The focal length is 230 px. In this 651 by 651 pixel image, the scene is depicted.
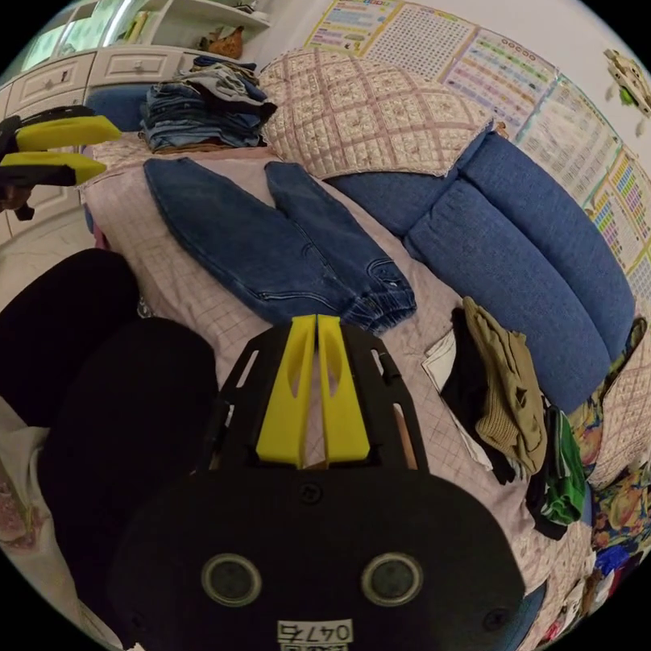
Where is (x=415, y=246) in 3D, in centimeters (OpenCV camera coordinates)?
(47.7, -41.5, 109.7)

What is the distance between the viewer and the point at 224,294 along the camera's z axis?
457 millimetres

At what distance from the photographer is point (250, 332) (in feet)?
1.443

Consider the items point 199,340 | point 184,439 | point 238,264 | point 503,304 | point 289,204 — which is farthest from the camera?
point 503,304

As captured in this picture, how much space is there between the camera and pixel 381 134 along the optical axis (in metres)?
0.902

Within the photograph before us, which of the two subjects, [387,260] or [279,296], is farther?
[387,260]

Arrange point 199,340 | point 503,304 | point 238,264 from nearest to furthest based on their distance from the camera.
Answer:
point 199,340
point 238,264
point 503,304

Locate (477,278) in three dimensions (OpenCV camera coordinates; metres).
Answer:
(0.743, -0.227, 0.941)

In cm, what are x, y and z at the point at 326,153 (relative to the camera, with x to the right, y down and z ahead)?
(0.5, -95.4, 103.9)

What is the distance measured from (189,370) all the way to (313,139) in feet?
4.383

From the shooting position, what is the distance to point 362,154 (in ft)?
3.185

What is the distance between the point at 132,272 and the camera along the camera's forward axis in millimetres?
412

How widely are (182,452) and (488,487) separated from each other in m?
0.762

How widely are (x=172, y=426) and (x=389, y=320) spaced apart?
1.883ft

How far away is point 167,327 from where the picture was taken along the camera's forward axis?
365 millimetres

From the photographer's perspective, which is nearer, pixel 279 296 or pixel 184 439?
pixel 184 439

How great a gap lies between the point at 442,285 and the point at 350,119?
1.039 metres

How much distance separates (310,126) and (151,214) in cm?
106.2

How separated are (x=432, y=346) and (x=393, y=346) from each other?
190 millimetres

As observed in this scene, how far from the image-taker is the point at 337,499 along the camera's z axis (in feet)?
0.149

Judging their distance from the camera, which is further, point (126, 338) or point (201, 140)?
point (201, 140)

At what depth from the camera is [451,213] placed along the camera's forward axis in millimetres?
945

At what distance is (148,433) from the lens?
25.3 cm
